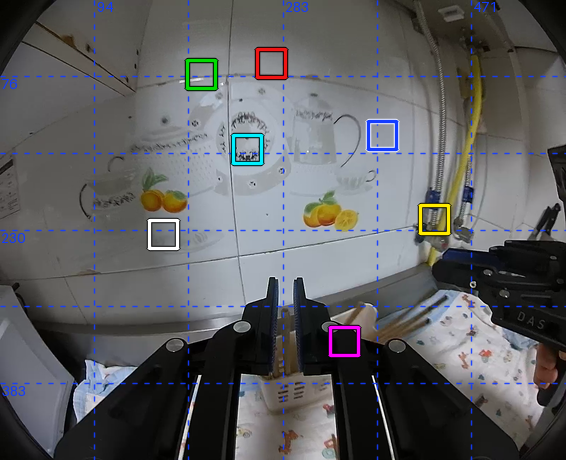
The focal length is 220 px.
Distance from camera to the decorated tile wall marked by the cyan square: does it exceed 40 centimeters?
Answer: No.
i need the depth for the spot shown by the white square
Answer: About 26.4 centimeters.
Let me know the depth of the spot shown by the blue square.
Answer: About 31.6 centimeters.
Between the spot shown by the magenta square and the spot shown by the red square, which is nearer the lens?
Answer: The spot shown by the magenta square.
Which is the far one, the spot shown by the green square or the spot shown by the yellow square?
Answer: The spot shown by the yellow square.
